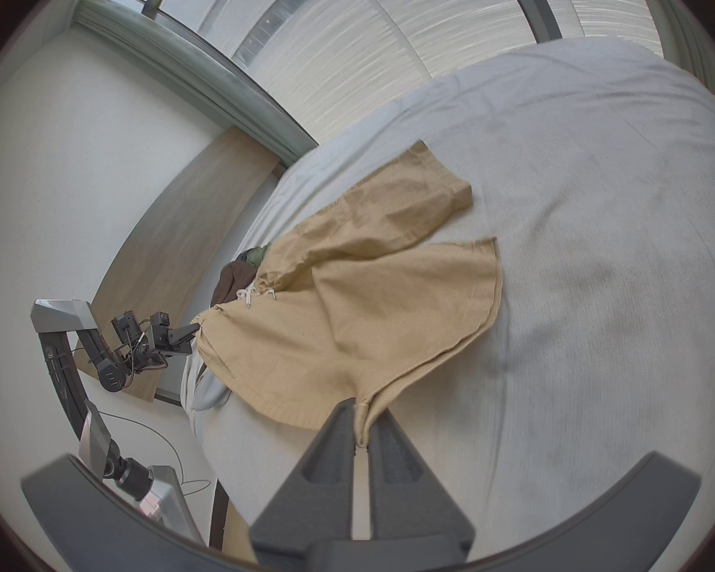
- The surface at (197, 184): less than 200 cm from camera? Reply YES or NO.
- YES.
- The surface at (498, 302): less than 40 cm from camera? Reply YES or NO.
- YES.
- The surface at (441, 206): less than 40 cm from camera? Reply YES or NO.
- YES.
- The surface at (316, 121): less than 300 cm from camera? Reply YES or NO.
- YES.
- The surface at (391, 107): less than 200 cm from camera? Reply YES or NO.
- YES.
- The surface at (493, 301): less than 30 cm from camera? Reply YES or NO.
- YES.
